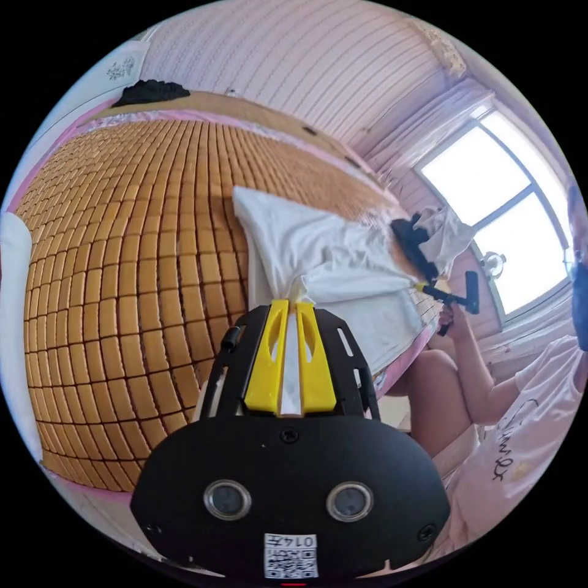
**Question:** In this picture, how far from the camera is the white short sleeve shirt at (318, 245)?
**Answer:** The distance between the lens and the white short sleeve shirt at (318, 245) is 0.303 metres.

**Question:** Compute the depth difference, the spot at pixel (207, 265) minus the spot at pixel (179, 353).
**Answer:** The distance from the camera to the spot at pixel (207, 265) minus the distance to the spot at pixel (179, 353) comes out to 0.047 metres.

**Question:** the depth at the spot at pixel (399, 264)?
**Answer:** The distance between the lens and the spot at pixel (399, 264) is 0.523 metres.

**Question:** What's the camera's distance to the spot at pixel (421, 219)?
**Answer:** From the viewpoint of this photo, the spot at pixel (421, 219) is 0.600 metres away.

